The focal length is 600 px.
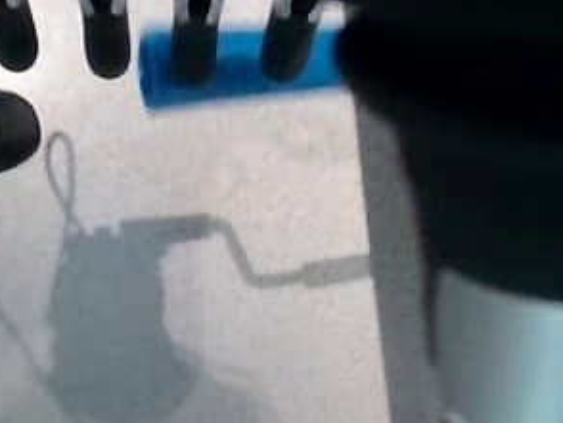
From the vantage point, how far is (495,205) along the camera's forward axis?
0.407ft

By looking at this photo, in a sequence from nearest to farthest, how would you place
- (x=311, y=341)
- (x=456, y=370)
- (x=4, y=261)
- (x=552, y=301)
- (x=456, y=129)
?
(x=456, y=129), (x=552, y=301), (x=456, y=370), (x=4, y=261), (x=311, y=341)

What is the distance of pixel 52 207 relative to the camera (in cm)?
48.4

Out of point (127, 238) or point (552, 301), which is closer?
point (552, 301)

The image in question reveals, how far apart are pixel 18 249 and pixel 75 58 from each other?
16.9 centimetres

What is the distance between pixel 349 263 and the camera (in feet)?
1.936

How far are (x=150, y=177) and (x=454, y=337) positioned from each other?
0.393 m

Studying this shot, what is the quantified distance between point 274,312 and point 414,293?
0.147 metres

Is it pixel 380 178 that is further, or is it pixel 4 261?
pixel 380 178

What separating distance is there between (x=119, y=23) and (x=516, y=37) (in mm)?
137

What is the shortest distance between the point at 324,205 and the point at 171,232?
149 millimetres

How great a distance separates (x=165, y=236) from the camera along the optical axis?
520 mm

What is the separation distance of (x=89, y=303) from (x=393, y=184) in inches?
12.27

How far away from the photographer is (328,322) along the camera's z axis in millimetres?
580

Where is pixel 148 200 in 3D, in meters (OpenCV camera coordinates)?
(-0.117, -0.011, 0.515)

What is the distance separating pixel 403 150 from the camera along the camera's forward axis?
125 millimetres

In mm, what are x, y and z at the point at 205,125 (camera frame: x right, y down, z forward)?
(-69, -77, 539)

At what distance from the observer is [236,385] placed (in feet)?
1.772

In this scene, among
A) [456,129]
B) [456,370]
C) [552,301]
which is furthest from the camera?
[456,370]

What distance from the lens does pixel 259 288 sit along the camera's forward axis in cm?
55.2

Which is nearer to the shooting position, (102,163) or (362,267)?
(102,163)

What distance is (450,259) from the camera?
0.144 m

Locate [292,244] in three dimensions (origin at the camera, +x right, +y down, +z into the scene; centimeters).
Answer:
(0.8, 3.0, 56.7)
